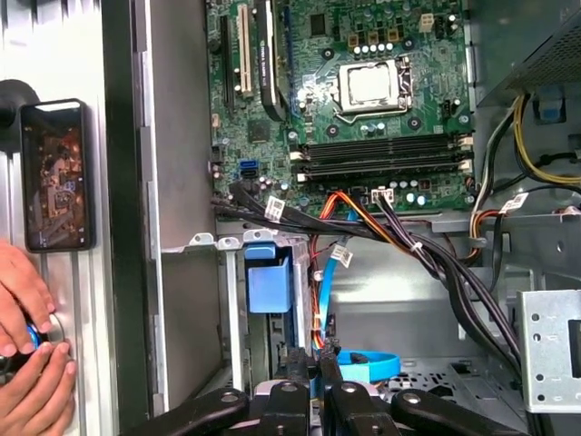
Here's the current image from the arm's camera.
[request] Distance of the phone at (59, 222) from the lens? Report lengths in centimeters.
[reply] 38.8 centimeters
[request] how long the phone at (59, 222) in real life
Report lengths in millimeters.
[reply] 164 millimeters
